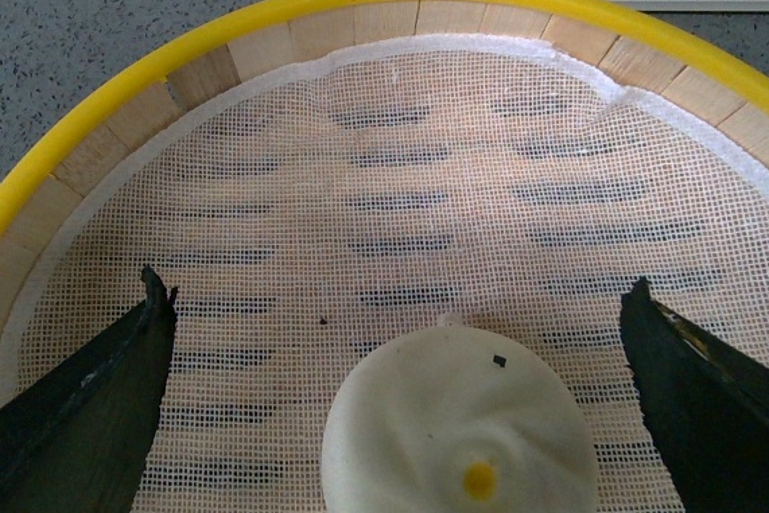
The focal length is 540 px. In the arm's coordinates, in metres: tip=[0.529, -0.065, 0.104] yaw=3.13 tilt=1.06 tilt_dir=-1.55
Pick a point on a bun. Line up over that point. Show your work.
Bun: pixel (459, 434)
Where the gripper would land: (387, 334)
Error right in the image ≈ 0.012 m
Error up in the image ≈ -0.021 m
Image right, in the arm's axes = (cos(yaw), sin(yaw)) = (cos(3.13), sin(3.13)) = (-1.000, 0.012)
Image up, in the arm's axes = (-sin(yaw), cos(yaw)) = (-0.012, -1.000)
Move = error right × image right + error up × image up = 0.012 × (-1.000, 0.012) + (-0.021) × (-0.012, -1.000) = (-0.012, 0.021) m
Target = tip + move = (0.529, -0.065) + (-0.012, 0.021) = (0.517, -0.044) m
Distance to move = √((-0.012)² + 0.021²) = 0.024 m
Lined up before the move (within 0.02 m)? 0.024 ≥ 0.02, so no
